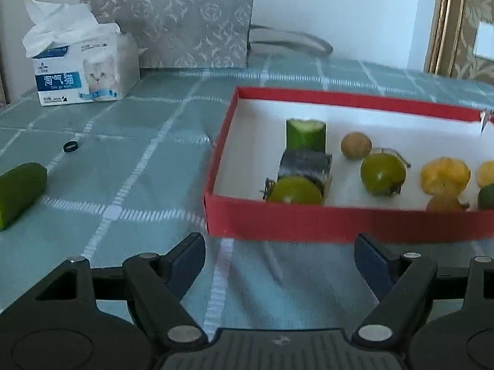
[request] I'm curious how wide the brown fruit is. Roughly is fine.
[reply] about 3cm
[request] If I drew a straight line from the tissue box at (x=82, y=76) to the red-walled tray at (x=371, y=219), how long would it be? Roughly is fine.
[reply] about 37cm
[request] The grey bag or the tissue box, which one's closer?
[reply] the tissue box
